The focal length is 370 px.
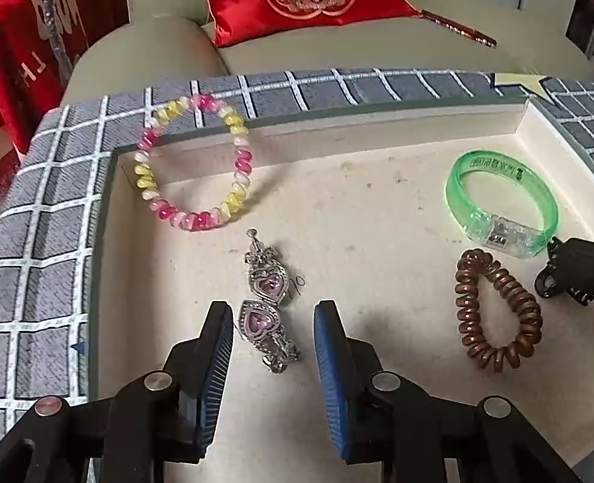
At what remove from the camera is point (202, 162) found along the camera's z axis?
0.200 meters

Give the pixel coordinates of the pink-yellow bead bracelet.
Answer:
(192,173)

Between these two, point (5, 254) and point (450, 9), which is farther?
point (450, 9)

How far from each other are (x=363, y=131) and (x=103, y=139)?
0.188m

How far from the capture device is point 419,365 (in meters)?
0.146

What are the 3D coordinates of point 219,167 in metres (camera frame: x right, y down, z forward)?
(-0.045, -0.042, 0.206)

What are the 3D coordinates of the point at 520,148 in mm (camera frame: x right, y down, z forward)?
(173, -68, 239)

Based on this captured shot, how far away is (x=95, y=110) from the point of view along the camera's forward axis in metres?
0.260

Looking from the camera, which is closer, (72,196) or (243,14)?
(72,196)

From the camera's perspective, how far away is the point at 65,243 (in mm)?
186

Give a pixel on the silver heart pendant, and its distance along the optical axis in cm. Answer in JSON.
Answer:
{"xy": [264, 325], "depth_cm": 14.9}

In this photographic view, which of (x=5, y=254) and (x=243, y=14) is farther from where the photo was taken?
(x=243, y=14)

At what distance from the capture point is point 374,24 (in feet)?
1.910

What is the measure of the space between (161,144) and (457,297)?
0.555 feet

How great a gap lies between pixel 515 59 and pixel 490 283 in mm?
574

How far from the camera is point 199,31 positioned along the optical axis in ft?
1.991

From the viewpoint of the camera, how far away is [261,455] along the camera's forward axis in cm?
12.5

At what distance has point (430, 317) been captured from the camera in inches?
6.29

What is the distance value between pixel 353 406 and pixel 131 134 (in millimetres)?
245
